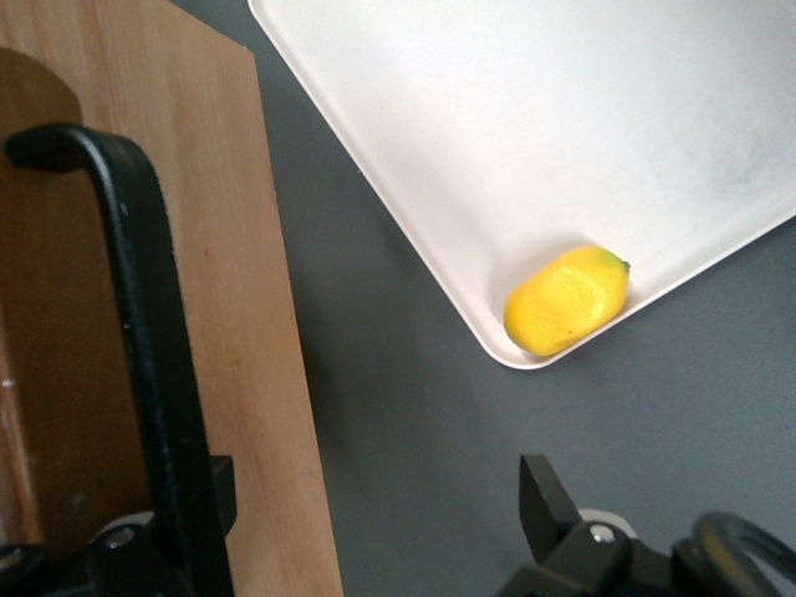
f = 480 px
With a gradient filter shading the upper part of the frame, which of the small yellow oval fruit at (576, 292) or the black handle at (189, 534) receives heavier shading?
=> The small yellow oval fruit.
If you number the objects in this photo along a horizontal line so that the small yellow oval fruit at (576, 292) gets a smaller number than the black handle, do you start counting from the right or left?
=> Right.
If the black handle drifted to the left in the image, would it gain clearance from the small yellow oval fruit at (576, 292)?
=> Yes.
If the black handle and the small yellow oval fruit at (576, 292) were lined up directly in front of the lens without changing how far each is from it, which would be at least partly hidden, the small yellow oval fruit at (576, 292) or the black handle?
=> The small yellow oval fruit.
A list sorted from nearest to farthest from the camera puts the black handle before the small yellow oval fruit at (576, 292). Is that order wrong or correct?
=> Correct.
